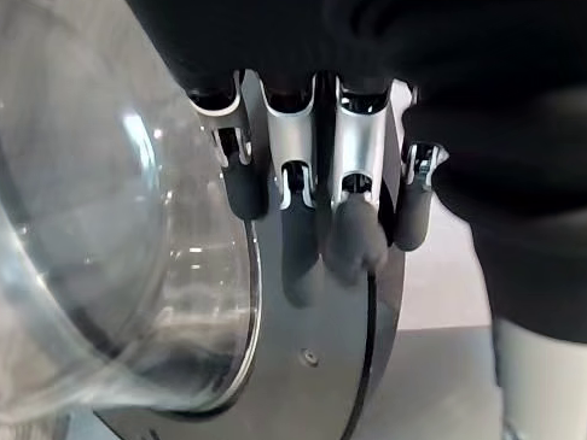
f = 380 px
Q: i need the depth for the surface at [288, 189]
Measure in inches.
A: 5.0 inches
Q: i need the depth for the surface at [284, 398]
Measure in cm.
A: 19.7 centimeters
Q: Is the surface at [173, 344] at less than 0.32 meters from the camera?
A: yes
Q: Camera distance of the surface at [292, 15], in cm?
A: 7.8 centimeters
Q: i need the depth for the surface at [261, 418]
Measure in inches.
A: 8.5 inches
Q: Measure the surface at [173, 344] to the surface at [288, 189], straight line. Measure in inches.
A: 6.1 inches
